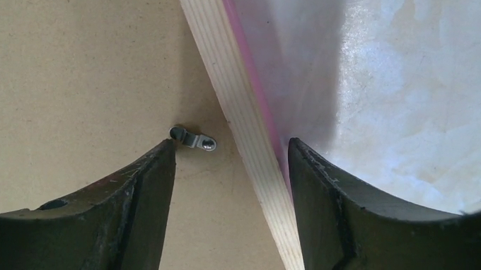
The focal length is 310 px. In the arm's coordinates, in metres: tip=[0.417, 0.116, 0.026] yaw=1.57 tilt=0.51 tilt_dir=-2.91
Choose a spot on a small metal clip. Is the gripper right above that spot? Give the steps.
Small metal clip: pixel (194, 141)
Where the gripper would land: (232, 142)
Offset right in the picture: about -0.018 m
Offset up in the picture: about 0.001 m
Picture right, in the arm's axes = (cos(yaw), sin(yaw)) = (cos(1.57), sin(1.57)) = (0.001, 1.000)
Picture up, in the arm's axes = (-sin(yaw), cos(yaw)) = (-1.000, 0.001)
Move = offset right * picture right + offset up * picture up = -0.018 * (0.001, 1.000) + 0.001 * (-1.000, 0.001) = (-0.001, -0.018) m
Goal = tip + move = (0.417, 0.116) + (-0.001, -0.018) = (0.416, 0.098) m
Distance to move = sqrt((-0.001)^2 + (-0.018)^2) = 0.018 m
Lined up (within 0.02 m)? 0.018 < 0.02, so yes
